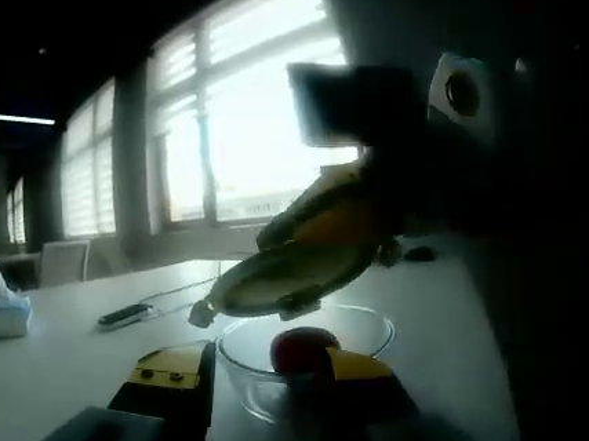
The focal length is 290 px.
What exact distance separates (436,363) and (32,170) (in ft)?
21.655

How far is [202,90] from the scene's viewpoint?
79.79 inches

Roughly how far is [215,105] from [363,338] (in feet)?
6.773

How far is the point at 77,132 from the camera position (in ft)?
10.327

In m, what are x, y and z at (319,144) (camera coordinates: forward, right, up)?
(1.061, 0.096, 0.282)

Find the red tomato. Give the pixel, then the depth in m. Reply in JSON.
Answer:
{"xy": [301, 349], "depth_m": 0.243}

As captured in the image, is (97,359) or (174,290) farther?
(174,290)

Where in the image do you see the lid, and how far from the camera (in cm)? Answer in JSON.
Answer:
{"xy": [269, 283], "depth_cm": 17.7}

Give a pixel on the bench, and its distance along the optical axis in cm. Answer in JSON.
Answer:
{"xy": [42, 372], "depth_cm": 22.6}

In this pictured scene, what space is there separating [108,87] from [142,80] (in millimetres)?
916

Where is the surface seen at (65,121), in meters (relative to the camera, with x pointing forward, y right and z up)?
(3.364, -3.530, 1.593)

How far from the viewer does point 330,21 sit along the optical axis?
153.3cm

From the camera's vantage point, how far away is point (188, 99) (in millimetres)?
2102

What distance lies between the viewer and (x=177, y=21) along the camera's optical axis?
2.102 metres

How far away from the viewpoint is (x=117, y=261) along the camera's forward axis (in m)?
1.515

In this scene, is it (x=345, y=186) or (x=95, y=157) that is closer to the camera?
(x=345, y=186)

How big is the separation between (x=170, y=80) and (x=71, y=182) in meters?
2.419

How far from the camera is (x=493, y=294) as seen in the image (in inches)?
17.52

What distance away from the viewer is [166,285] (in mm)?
797

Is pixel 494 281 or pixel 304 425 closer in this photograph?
pixel 304 425

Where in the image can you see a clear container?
(262,386)
